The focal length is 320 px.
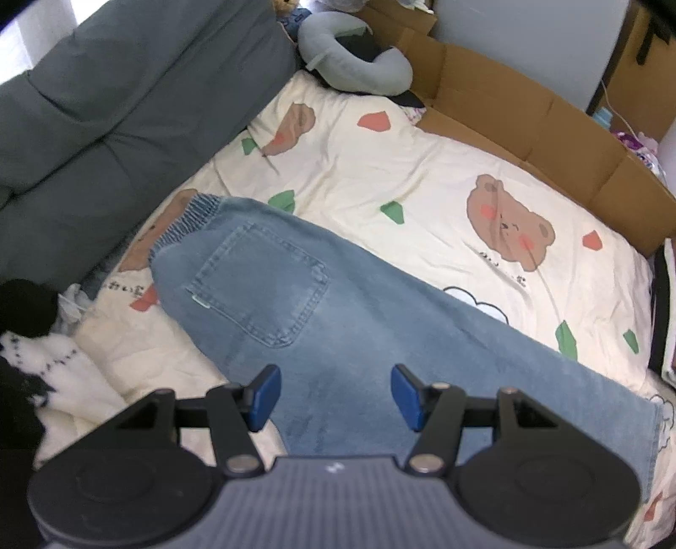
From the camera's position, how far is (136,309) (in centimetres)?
40.4

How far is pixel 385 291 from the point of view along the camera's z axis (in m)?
0.428

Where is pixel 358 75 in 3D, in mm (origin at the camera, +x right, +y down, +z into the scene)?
(53, -451, 520)

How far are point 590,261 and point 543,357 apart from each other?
296mm

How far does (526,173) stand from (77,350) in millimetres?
924

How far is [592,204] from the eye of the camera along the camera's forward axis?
548 mm

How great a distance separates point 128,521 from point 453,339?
411 millimetres

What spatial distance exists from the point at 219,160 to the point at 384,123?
0.344 metres

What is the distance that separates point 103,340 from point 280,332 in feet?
0.916

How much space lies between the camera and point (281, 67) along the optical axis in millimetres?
529

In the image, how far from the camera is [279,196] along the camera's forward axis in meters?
0.499

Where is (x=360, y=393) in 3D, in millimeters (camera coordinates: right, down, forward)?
(34, 115, 364)

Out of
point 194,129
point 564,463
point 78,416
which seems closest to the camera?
point 564,463

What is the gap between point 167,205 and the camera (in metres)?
0.502

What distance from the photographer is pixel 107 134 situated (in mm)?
359

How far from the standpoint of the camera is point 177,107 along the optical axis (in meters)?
0.425

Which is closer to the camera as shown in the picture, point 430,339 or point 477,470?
point 477,470

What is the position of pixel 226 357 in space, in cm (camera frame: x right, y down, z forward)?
(-12.7, 7.2, 36.0)

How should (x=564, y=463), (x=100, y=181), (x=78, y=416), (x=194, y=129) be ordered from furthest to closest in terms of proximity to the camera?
1. (x=194, y=129)
2. (x=100, y=181)
3. (x=78, y=416)
4. (x=564, y=463)

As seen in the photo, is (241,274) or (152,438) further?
(241,274)

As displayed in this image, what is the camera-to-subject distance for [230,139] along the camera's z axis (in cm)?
56.4

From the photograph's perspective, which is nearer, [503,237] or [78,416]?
[78,416]

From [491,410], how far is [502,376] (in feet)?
1.134
